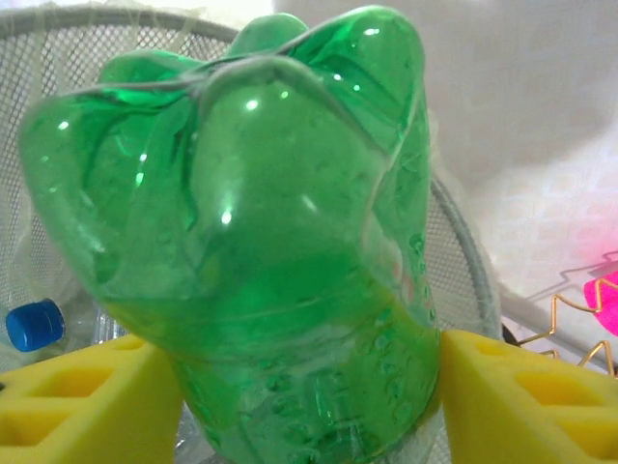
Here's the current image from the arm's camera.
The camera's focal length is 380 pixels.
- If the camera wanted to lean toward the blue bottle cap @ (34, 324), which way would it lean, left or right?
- left
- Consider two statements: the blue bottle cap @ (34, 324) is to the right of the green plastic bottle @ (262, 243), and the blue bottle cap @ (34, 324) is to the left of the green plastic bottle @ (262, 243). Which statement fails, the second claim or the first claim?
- the first claim
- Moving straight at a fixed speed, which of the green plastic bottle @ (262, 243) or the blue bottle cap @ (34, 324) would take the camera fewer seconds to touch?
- the green plastic bottle
